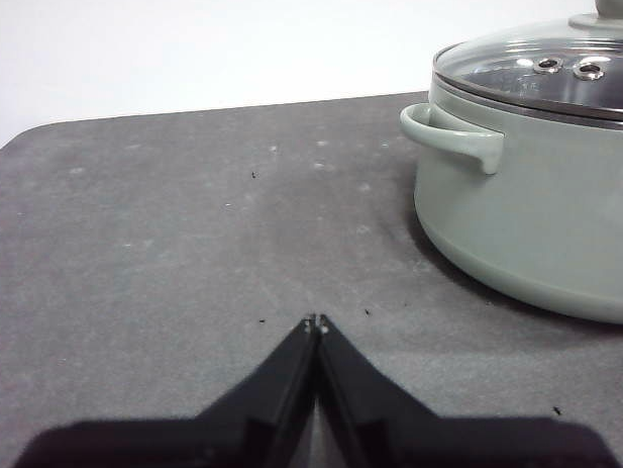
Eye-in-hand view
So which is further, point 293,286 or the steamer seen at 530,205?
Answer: Point 293,286.
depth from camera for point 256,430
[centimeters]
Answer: Approximately 6.1 centimeters.
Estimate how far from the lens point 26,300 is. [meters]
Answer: It's roughly 0.346 meters from the lens.
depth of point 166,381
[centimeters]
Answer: Point 166,381 sits about 27.3 centimeters away.
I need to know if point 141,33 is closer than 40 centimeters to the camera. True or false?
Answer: False.
